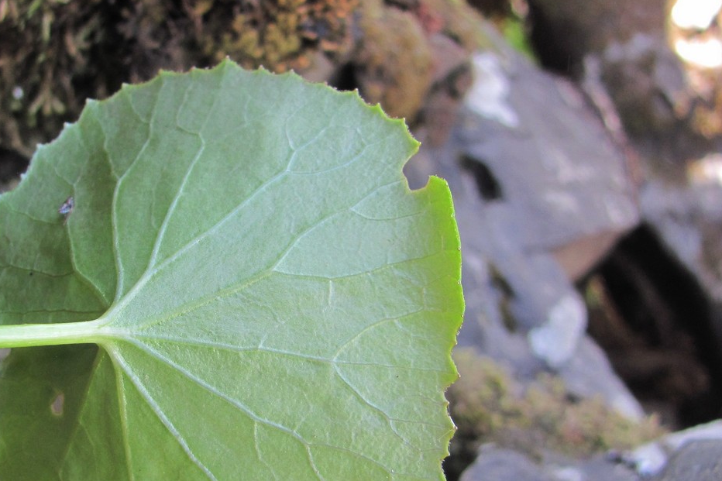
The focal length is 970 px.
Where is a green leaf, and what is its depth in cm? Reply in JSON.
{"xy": [221, 356], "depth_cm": 13.2}
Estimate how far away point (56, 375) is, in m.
0.14
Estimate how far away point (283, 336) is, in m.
0.13
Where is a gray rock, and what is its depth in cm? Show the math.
Position in the image: (534, 218)
Edges: (498, 39), (573, 393)
Size in pixels = √((573 − 498)² + (393 − 39)²) = 362 px
Actual size ≈ 9.1 cm
Distance from the camera = focal length × actual size ÷ size in pixels = 970 × 9.1 ÷ 362 = 24.4 cm
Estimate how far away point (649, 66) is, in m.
0.29
